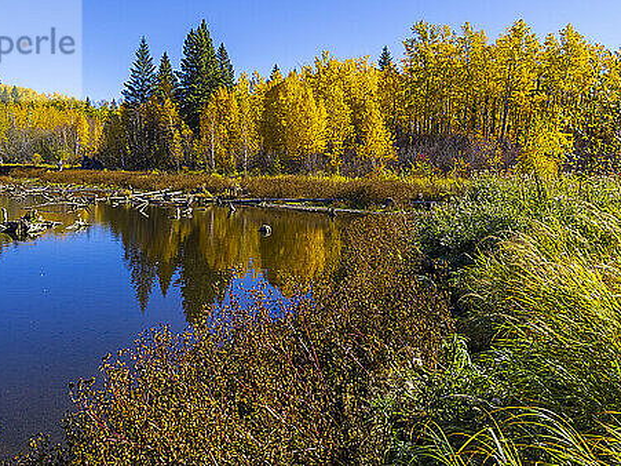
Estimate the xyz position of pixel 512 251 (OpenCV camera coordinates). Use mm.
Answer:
(2273, 209, 5358)

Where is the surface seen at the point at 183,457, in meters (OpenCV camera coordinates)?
(-0.74, 1.31, 2.69)

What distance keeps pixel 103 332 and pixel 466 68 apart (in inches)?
1525

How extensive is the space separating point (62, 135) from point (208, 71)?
37801mm

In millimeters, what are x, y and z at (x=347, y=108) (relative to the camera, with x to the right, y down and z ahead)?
(2961, -10067, 37724)

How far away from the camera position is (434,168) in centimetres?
3080

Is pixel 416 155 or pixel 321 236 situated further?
pixel 416 155

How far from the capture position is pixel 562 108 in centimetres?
940

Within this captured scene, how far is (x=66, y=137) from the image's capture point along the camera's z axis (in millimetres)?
73494

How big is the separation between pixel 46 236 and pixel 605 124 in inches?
636

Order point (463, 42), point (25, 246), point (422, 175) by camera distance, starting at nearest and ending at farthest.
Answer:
point (25, 246), point (422, 175), point (463, 42)

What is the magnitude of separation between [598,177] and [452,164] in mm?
23233

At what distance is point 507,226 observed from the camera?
7.00 m

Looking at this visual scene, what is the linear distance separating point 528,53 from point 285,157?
21.4 metres

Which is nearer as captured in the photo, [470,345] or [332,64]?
[470,345]

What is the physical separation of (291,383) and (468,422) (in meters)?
1.22

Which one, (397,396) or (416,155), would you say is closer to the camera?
(397,396)

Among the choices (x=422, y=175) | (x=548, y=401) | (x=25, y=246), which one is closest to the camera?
(x=548, y=401)

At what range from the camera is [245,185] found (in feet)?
99.4

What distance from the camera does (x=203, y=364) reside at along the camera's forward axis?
3.94 meters

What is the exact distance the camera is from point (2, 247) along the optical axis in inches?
534

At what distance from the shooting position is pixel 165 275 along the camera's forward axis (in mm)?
10866

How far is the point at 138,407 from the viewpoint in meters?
3.12
